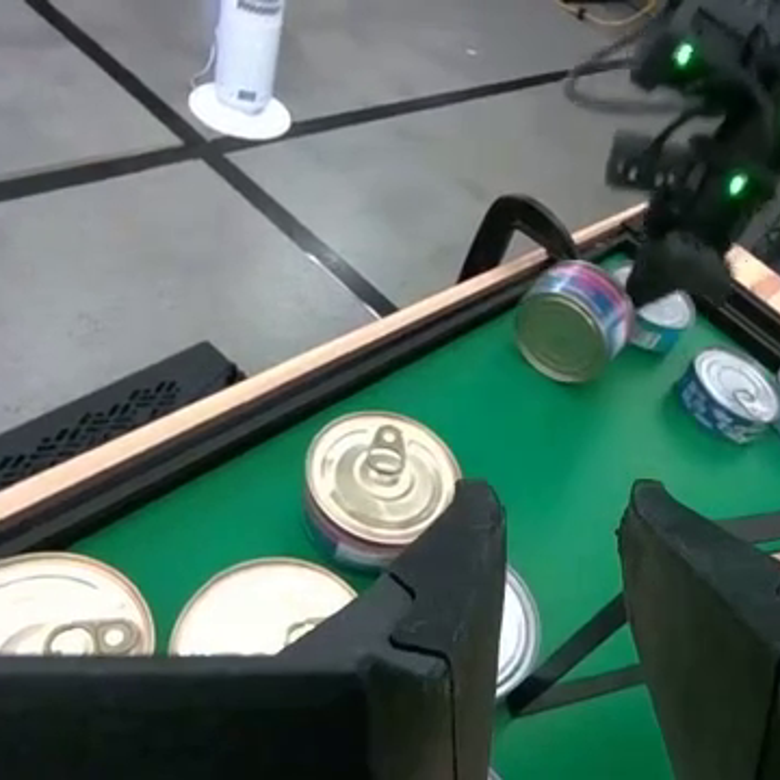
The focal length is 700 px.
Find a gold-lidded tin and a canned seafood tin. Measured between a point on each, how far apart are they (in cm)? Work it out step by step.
Gold-lidded tin: pixel (384, 473), depth ≈ 39.2 cm
Canned seafood tin: pixel (46, 603), depth ≈ 28.3 cm
Difference in the image plane ≈ 12.9 cm
Depth difference = 39.2 - 28.3 = 10.9 cm
Total distance = √(difference in the image plane² + depth difference²) = √(12.9² + 10.9²) = 16.9 cm
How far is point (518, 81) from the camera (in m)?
3.180
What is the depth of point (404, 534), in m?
0.368
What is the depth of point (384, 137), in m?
2.428
